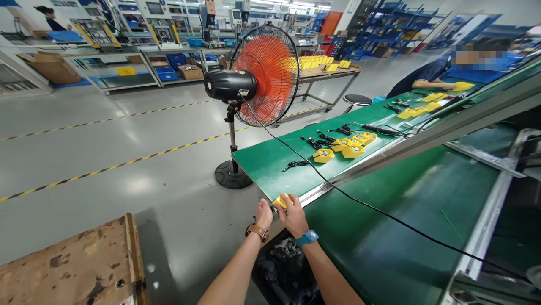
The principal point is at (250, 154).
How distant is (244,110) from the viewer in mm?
703

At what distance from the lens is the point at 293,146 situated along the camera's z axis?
72.0 cm

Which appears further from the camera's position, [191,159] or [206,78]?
[191,159]

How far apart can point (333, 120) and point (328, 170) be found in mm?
538

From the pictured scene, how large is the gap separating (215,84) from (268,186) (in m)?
0.562

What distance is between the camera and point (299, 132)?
809 mm

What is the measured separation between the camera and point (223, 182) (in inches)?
52.00

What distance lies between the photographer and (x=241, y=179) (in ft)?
4.381

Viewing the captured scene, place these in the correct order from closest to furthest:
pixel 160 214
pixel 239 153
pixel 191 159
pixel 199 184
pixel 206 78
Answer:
pixel 206 78 < pixel 239 153 < pixel 160 214 < pixel 199 184 < pixel 191 159

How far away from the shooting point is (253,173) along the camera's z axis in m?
0.599

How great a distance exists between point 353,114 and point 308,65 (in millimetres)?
1166

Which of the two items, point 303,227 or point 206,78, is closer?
point 303,227

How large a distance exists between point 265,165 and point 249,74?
51.1cm

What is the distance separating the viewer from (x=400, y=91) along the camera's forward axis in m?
1.664

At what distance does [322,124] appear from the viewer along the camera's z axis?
0.888 meters

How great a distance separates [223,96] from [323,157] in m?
0.563

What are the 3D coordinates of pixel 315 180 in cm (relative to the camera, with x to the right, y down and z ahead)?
(28.7, 15.5, 58.6)

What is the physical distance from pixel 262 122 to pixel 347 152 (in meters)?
0.488

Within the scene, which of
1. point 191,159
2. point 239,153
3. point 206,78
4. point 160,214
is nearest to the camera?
point 206,78

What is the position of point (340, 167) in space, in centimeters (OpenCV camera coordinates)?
(45.8, 9.3, 67.7)

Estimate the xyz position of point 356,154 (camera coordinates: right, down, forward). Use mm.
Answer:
(527, 1, 658)

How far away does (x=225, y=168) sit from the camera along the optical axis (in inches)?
56.49
